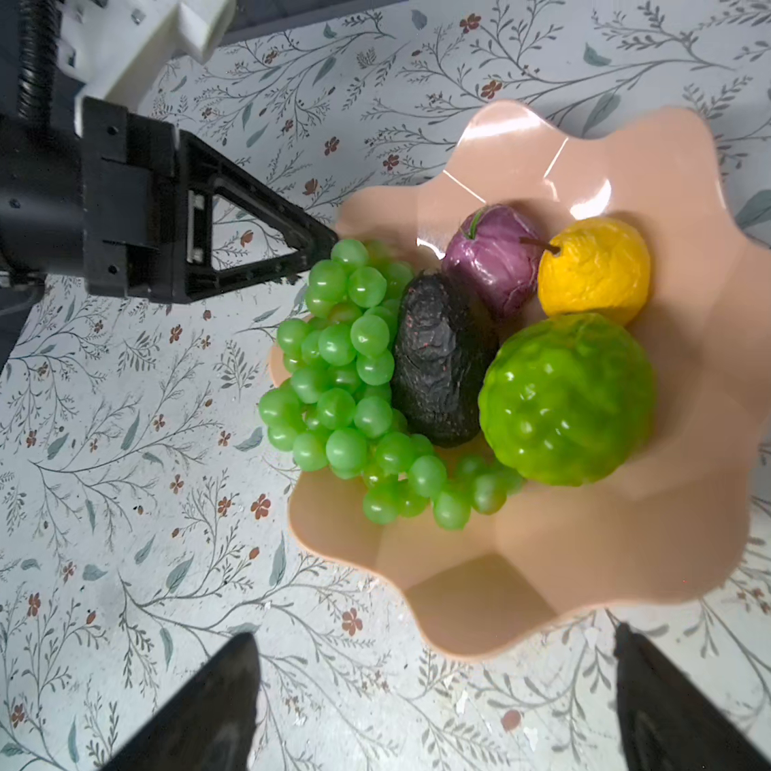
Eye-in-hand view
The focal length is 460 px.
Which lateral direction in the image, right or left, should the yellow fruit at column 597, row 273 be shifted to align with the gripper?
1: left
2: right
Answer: 1
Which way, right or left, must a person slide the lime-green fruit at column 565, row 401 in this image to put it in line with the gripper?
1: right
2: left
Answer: 2
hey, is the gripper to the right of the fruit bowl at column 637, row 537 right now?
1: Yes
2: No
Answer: 2
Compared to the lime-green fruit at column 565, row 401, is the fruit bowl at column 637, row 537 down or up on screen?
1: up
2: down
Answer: 2
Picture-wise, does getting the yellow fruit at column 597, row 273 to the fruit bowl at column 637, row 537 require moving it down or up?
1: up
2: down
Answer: 2
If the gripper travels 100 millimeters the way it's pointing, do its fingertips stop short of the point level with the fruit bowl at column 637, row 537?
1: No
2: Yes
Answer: 1
